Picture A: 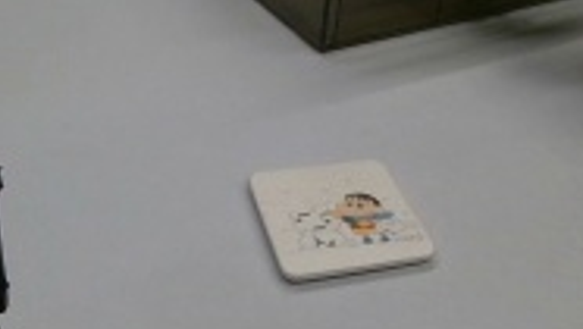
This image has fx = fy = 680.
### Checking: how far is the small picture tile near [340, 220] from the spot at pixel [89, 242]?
about 91 millimeters

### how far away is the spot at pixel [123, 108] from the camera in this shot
about 309 millimeters

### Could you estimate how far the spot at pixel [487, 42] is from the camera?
about 390 millimeters

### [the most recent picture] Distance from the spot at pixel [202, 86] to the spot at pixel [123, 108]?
about 40 millimeters

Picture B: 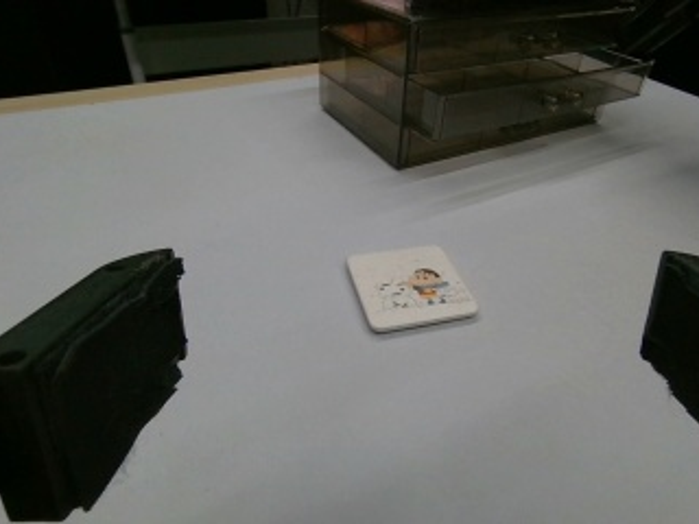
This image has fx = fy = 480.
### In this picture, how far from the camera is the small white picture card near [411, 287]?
about 249 millimeters

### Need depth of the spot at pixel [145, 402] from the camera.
about 84 millimeters

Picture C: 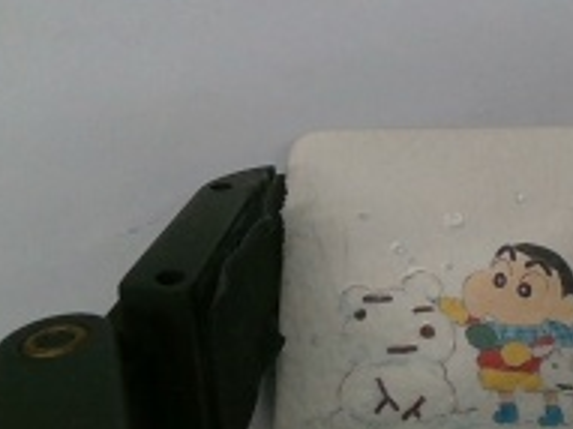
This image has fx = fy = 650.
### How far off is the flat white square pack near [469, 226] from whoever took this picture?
about 88 millimeters

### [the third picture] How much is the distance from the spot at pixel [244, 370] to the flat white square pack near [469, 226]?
about 36 millimeters

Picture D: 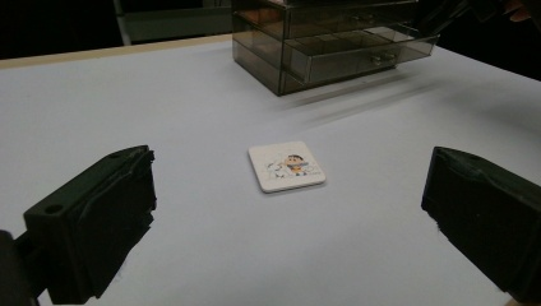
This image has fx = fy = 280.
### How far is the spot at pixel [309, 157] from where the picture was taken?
about 258 millimeters

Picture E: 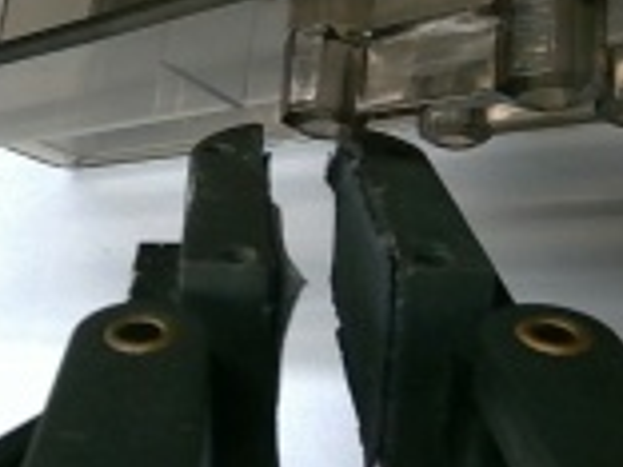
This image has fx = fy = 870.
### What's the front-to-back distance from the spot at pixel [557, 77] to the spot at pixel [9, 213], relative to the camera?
about 138 millimeters

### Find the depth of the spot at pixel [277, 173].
about 164 millimeters

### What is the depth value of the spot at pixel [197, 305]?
about 74 millimeters

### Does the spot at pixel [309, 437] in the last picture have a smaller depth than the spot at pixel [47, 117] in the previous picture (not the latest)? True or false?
true

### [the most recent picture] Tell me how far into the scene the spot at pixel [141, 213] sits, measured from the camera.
about 181 millimeters

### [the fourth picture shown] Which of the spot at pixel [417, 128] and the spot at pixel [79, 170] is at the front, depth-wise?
the spot at pixel [79, 170]

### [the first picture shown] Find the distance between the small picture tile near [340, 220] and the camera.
about 252 millimeters

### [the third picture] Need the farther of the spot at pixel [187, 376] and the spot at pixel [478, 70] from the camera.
the spot at pixel [478, 70]

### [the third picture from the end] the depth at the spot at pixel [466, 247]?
about 87 millimeters

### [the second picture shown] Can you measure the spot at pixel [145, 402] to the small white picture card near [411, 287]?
about 179 millimeters

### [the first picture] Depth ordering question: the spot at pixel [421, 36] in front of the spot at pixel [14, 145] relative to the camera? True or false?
false

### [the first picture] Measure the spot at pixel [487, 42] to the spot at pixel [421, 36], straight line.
about 38 millimeters

